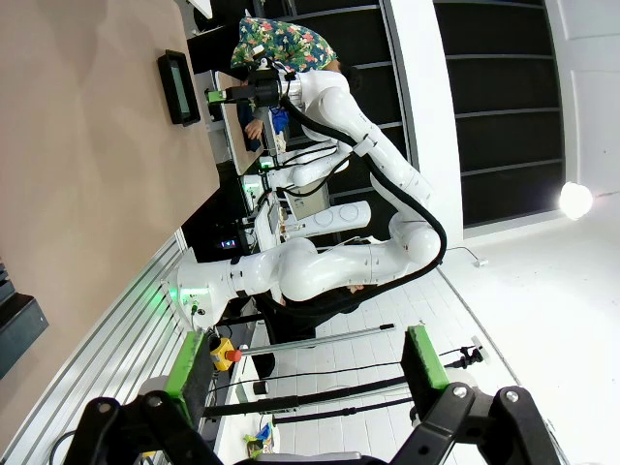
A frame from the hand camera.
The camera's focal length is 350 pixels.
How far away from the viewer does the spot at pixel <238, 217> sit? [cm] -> The camera is 198.0 cm from the spot at pixel <238, 217>.
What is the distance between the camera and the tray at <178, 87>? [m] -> Roughly 0.761 m from the viewpoint.
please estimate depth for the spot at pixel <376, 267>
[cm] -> Its depth is about 86.1 cm.
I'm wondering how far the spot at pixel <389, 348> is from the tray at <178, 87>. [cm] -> Close to 324.1 cm.
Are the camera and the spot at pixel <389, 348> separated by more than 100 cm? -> Yes.
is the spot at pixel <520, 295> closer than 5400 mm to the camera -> Yes.
